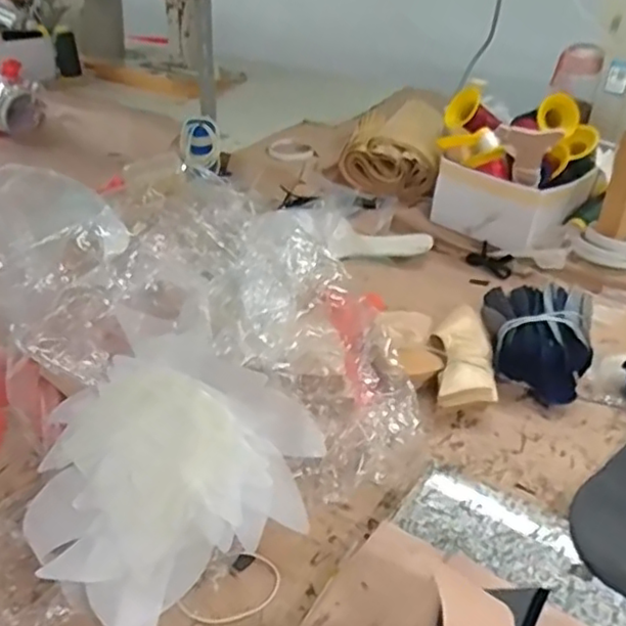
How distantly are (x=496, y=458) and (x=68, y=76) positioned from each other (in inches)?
51.18

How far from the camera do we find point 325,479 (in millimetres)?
548

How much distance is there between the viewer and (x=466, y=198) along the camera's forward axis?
2.951 feet

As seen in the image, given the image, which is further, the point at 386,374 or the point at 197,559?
the point at 386,374

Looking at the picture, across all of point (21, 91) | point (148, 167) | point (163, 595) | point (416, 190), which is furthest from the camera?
point (21, 91)

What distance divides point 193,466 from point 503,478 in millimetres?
275

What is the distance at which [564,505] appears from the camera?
22.30 inches

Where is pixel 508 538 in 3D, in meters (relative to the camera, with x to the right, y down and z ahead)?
(0.153, 0.176, 0.517)

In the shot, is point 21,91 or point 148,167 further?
point 21,91

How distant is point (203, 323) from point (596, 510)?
0.38 m

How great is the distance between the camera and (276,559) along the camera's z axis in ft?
1.69

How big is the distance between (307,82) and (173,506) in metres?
1.29

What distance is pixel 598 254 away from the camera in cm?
85.5

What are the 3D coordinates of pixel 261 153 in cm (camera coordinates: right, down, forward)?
(-8.9, -27.4, 113.9)

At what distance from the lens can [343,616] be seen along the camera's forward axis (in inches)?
18.03

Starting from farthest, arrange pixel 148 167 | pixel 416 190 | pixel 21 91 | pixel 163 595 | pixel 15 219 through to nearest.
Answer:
pixel 21 91 → pixel 148 167 → pixel 416 190 → pixel 15 219 → pixel 163 595

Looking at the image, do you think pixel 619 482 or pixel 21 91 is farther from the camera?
pixel 21 91

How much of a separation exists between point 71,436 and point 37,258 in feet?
0.60

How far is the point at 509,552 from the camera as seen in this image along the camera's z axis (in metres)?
0.51

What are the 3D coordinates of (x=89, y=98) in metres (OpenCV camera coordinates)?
(-0.456, -0.437, 1.350)

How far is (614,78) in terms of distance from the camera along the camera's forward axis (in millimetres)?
975

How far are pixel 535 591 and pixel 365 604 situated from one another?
0.12 meters

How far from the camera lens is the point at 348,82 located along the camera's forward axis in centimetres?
161.0
